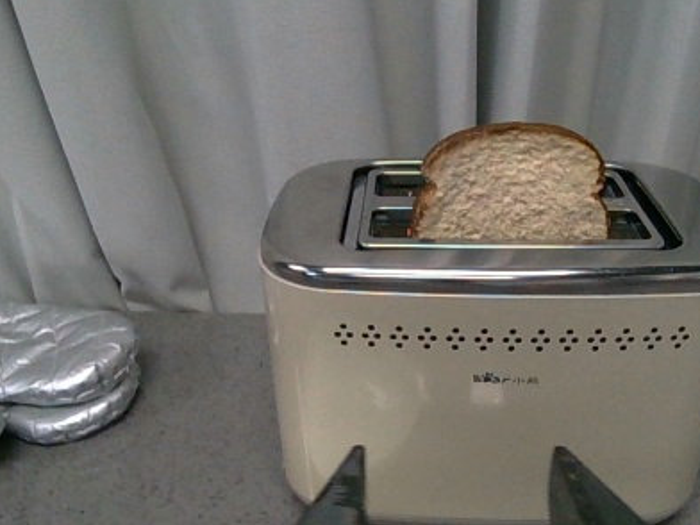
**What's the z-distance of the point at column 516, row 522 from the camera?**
38.5 centimetres

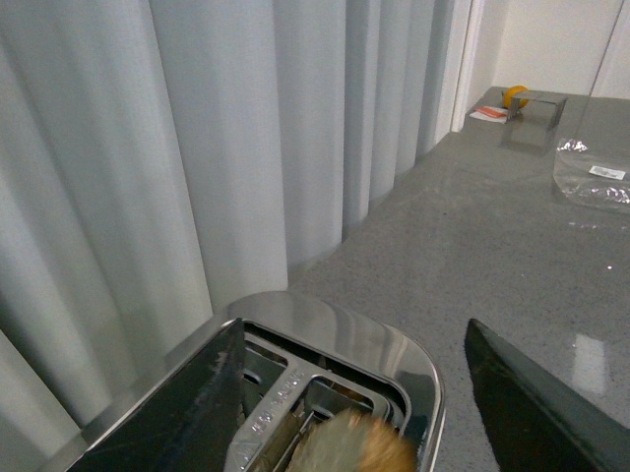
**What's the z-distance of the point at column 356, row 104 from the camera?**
57.7 centimetres

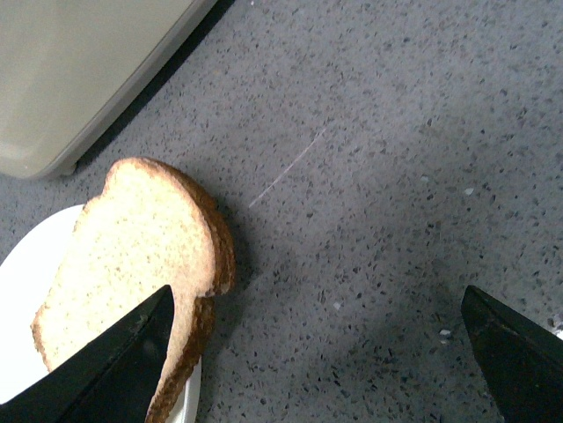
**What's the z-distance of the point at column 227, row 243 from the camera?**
13.8 centimetres

